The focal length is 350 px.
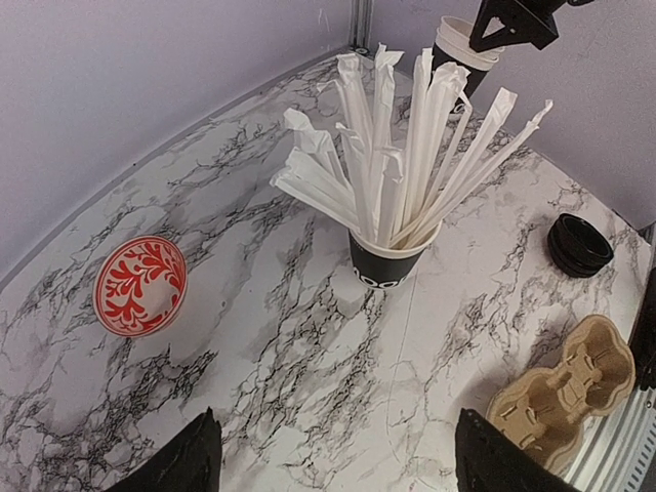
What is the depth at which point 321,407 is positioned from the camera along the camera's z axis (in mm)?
315

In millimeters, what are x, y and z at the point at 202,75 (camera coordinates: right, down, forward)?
(-218, -293, 492)

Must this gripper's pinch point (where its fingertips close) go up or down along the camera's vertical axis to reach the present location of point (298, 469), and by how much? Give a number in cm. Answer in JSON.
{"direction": "down", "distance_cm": 15.3}

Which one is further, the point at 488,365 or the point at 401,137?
the point at 401,137

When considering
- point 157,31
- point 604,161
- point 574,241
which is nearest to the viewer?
point 574,241

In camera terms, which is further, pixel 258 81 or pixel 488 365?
pixel 258 81

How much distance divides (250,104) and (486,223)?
0.425m

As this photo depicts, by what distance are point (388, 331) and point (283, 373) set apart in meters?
0.118

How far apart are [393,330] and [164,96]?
480 mm

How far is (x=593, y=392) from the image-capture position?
11.73 inches

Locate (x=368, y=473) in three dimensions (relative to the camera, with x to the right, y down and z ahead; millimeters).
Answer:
(32, 209, 283)

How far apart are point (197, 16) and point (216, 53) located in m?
0.078

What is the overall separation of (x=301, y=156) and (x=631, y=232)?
564 mm

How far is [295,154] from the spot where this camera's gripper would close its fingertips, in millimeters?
151

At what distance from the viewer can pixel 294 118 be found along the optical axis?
21.0 cm

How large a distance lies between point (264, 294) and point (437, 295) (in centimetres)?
19.2

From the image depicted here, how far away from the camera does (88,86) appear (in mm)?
356

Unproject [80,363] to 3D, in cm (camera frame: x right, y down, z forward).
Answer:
(-30.4, 13.2, 32.4)

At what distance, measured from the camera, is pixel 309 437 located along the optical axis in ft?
0.986

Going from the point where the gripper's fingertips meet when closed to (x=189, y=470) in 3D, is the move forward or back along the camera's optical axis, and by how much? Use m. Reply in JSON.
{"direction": "back", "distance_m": 0.023}

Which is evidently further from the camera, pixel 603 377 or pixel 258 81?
pixel 258 81

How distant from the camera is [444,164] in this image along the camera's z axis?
27.6 centimetres

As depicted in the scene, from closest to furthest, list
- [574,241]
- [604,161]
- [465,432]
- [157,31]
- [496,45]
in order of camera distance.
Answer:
[465,432], [496,45], [574,241], [157,31], [604,161]

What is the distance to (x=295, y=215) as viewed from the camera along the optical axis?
428 mm

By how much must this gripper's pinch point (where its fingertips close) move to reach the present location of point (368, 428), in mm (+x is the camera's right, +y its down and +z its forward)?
(32, 117, 212)

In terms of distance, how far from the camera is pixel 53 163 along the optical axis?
38.0 centimetres

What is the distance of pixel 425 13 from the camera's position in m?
0.543
